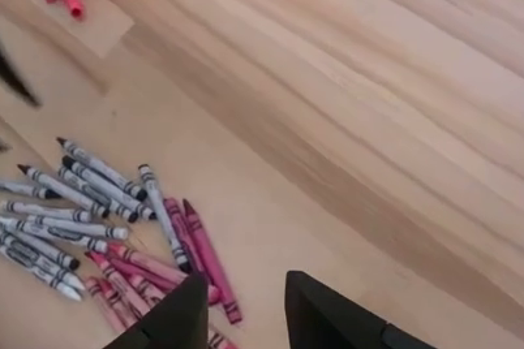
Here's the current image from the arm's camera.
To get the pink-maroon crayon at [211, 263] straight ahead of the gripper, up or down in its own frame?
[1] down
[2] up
1
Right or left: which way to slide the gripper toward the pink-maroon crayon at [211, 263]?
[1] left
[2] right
1
